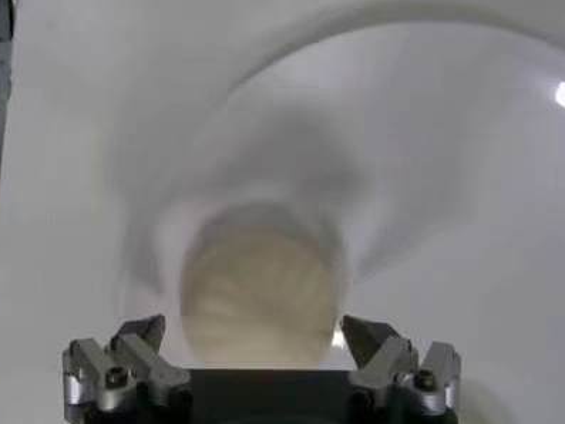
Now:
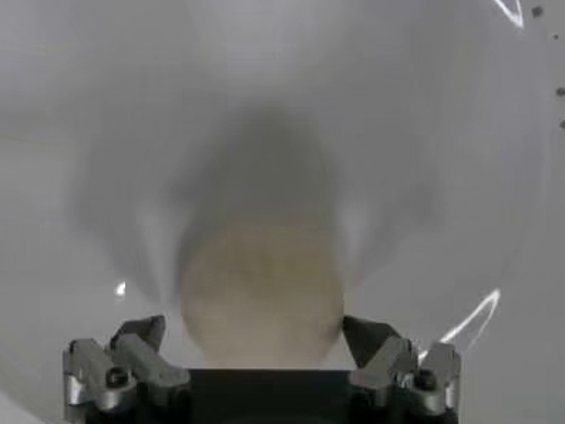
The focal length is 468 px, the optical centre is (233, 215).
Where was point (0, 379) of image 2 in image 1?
out of view
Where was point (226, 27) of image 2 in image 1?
[417, 222]
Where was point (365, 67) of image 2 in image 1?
[547, 265]
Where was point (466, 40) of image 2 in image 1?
out of view
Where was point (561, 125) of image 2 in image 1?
out of view
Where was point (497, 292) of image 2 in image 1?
out of view
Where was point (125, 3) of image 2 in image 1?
[327, 197]
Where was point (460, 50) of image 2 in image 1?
out of view
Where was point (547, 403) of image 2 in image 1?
out of view
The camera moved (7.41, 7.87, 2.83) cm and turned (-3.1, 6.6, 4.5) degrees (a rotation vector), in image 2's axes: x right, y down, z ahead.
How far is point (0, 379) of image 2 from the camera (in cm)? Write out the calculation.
In image 1: out of view, so can't triangulate
Estimated depth ≈ 23.9 cm
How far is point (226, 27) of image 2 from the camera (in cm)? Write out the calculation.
In image 1: (417, 222)
Lens distortion: small
Corrected for the turn = (417, 222) rotated by (3.1, -6.6, -4.5) degrees = (356, 185)
Parallax in y = 185 − 27 = 158 px
Pixels from centre = 185 − 215 = -30 px
Depth = (focal length × move down − pixels from centre × move ahead) / parallax = (468 × 7.87 − (-30) × 2.83) / 158 = (3683.16 − (-84.9)) / 158 = 3768.06 / 158 = 23.8 cm
